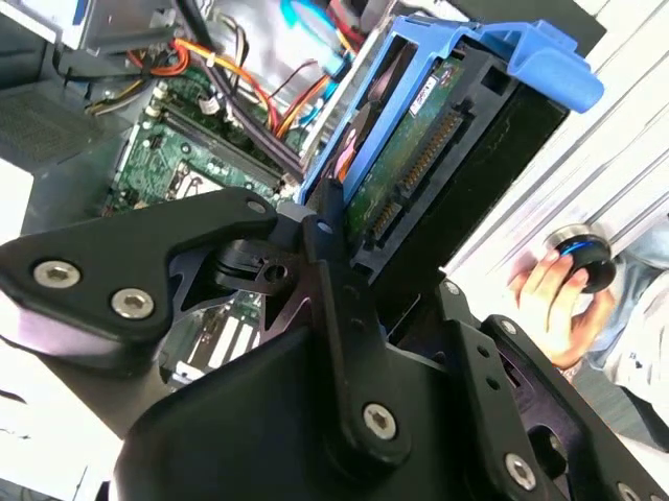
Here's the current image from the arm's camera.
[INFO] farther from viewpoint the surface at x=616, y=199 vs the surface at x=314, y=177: The surface at x=616, y=199
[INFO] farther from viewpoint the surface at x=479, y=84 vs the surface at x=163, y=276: The surface at x=479, y=84
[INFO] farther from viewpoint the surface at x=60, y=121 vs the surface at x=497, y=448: The surface at x=60, y=121
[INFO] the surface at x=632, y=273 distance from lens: 71.4 cm
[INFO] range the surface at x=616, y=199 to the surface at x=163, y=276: 50.1 cm
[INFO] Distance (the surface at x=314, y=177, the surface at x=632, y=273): 73.6 cm
